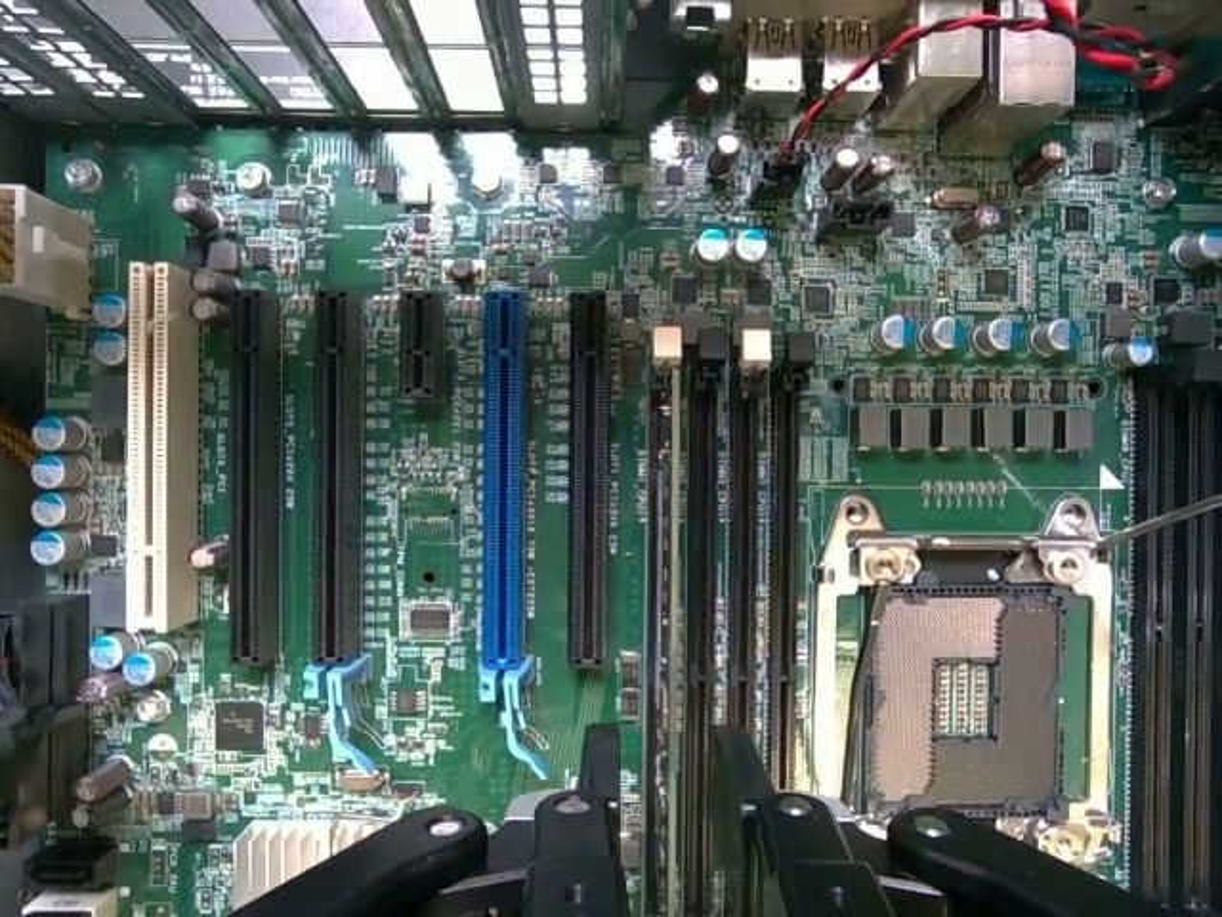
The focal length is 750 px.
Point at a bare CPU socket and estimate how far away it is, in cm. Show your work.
Location: (965, 688)
Endpoints: (871, 699), (1054, 703)
Size in the image = sqrt((1054 - 871)**2 + (703 - 699)**2) = 183 px
True size ~ 4.7 cm
Depth = focal length * true size / size in the image = 750 * 4.7 / 183 = 19.3 cm
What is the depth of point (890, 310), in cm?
19.0
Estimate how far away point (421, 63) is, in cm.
15.9
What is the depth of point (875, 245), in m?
0.190
